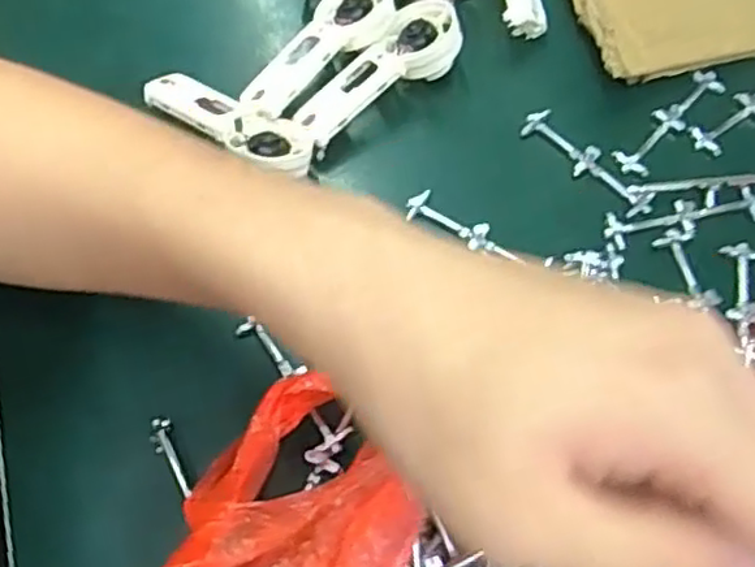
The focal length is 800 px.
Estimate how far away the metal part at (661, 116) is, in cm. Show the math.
Edge pixels: (717, 75), (621, 171)
Actual size ≈ 6.5 cm
Apparent size = √((717 − 621)² + (171 − 75)²) = 136 px
Distance = focal length × actual size / apparent size = 800 × 6.5 / 136 = 38.2 cm
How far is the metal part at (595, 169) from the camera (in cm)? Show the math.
Edge pixels: (526, 116), (649, 211)
Actual size ≈ 7.4 cm
Apparent size = √((649 − 526)² + (211 − 116)²) = 155 px
Distance = focal length × actual size / apparent size = 800 × 7.4 / 155 = 38.2 cm
